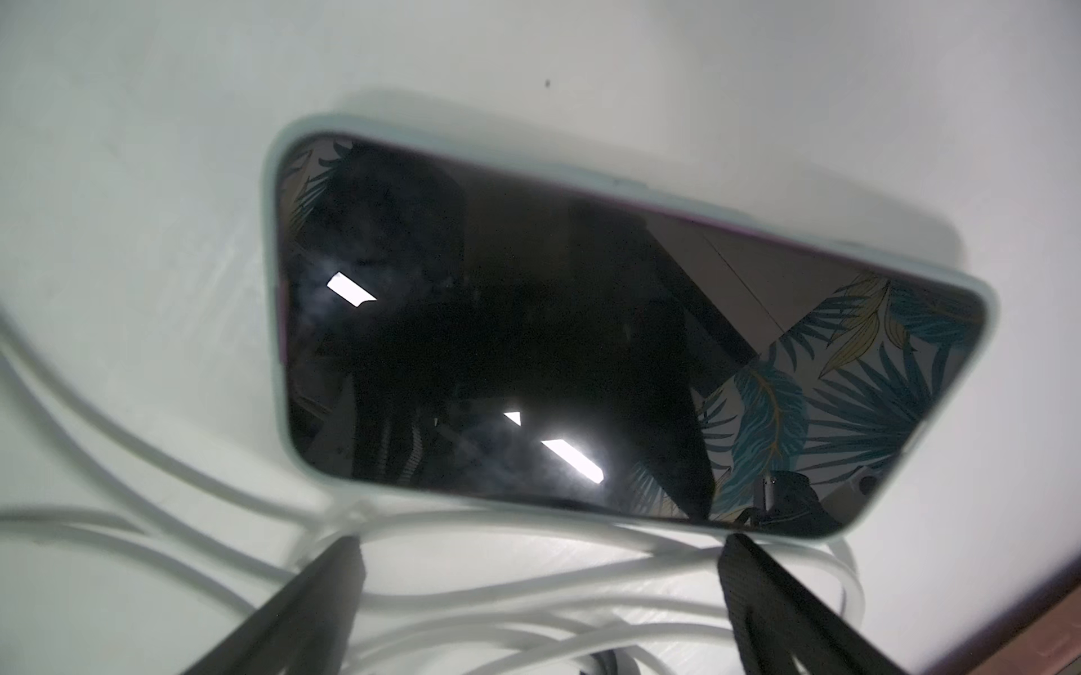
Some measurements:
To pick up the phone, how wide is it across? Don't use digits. Three inches.
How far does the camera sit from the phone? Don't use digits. Three inches.
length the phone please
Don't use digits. Six inches.
